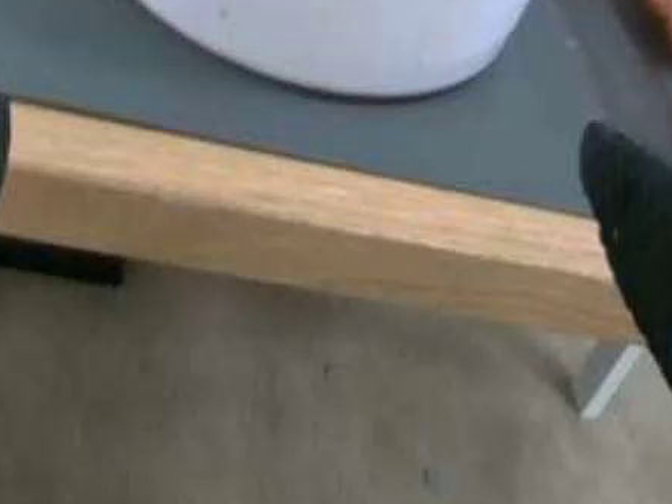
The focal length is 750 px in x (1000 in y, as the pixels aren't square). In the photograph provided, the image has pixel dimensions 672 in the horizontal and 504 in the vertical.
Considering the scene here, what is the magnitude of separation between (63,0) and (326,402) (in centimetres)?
91.5

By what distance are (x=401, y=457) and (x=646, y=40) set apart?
2.677 feet

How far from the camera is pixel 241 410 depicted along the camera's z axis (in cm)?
108.0

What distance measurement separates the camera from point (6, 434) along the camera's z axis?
95.0 centimetres

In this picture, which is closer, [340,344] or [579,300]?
[579,300]

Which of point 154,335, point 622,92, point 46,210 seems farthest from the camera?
point 154,335

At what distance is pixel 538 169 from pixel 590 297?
0.038 metres

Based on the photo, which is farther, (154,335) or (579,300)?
(154,335)

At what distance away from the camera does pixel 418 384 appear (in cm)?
120.9

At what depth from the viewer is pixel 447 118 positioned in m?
0.279

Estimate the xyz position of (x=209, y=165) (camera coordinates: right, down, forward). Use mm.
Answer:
(-41, -21, 234)

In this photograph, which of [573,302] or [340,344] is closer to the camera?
[573,302]

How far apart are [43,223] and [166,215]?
0.041 m

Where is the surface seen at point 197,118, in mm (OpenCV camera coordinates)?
(-46, -33, 240)

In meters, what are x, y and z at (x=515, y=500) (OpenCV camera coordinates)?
(0.250, 0.263, 1.135)

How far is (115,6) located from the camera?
0.259 metres

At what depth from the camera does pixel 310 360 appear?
1178 millimetres

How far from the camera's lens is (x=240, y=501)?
994 mm

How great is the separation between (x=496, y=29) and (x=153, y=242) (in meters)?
0.139

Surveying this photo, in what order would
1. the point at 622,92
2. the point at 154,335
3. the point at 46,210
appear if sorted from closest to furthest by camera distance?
1. the point at 46,210
2. the point at 622,92
3. the point at 154,335

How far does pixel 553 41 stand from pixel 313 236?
0.508ft

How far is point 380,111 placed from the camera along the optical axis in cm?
26.9

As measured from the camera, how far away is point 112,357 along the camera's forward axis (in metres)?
1.067
